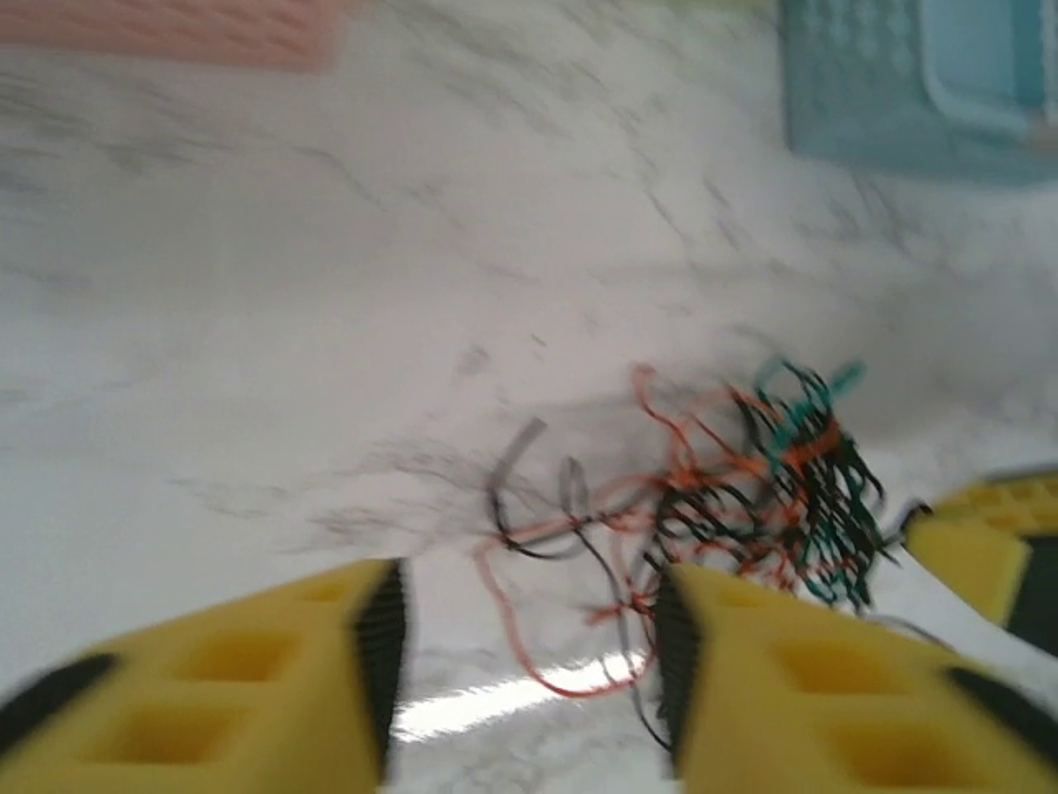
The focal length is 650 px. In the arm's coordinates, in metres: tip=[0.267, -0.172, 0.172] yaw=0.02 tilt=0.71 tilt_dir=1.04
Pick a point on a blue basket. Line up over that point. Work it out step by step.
Blue basket: at (919, 86)
Where the gripper would land: (359, 503)
Error right in the picture ≈ 0.203 m
Error up in the picture ≈ 0.170 m
Picture right, in the arm's axes = (cos(yaw), sin(yaw)) = (cos(0.02), sin(0.02)) = (1.000, 0.020)
Picture up, in the arm's axes = (-sin(yaw), cos(yaw)) = (-0.020, 1.000)
Move = error right × picture right + error up × picture up = 0.203 × (1.000, 0.020) + 0.170 × (-0.020, 1.000) = (0.200, 0.174) m
Goal = tip + move = (0.267, -0.172) + (0.200, 0.174) = (0.467, 0.002) m
Distance to move = √(0.200² + 0.174²) = 0.265 m
Lined up before moving (within 0.02 m)? 0.265 ≥ 0.02, so no
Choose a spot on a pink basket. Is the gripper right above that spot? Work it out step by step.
Pink basket: at (276, 33)
Where the gripper would land: (359, 503)
Error right in the picture ≈ -0.038 m
Error up in the picture ≈ 0.157 m
Picture right, in the arm's axes = (cos(yaw), sin(yaw)) = (cos(0.02), sin(0.02)) = (1.000, 0.020)
Picture up, in the arm's axes = (-sin(yaw), cos(yaw)) = (-0.020, 1.000)
Move = error right × picture right + error up × picture up = -0.038 × (1.000, 0.020) + 0.157 × (-0.020, 1.000) = (-0.041, 0.156) m
Goal = tip + move = (0.267, -0.172) + (-0.041, 0.156) = (0.226, -0.016) m
Distance to move = √((-0.041)² + 0.156²) = 0.161 m
Lined up (within 0.02 m)? 0.161 ≥ 0.02, so no
